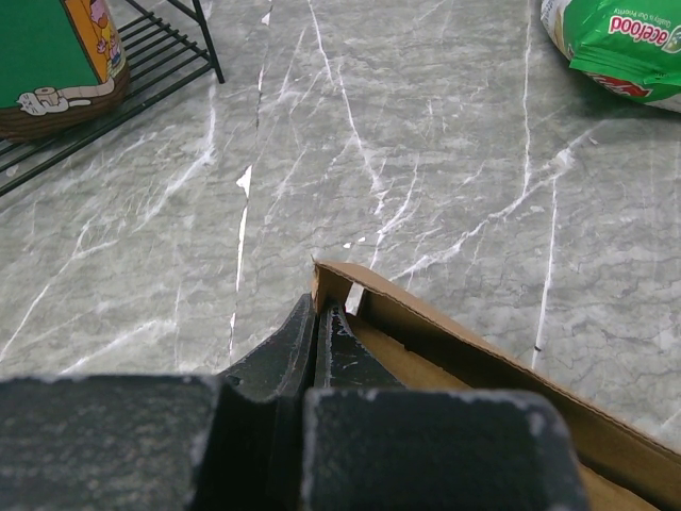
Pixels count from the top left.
Measured from the camera, the surface at (522, 234) is twenty-seven centimetres away.
Taking depth into account, the surface at (68, 25) and the surface at (86, 213) are twelve centimetres apart.
As for the surface at (59, 150) and the surface at (68, 25), the farther away is the surface at (59, 150).
The distance between the lens and the surface at (391, 193) is twenty-nine centimetres.
The direct distance between the surface at (522, 234) and the surface at (18, 347) works out to thirty-two centimetres.
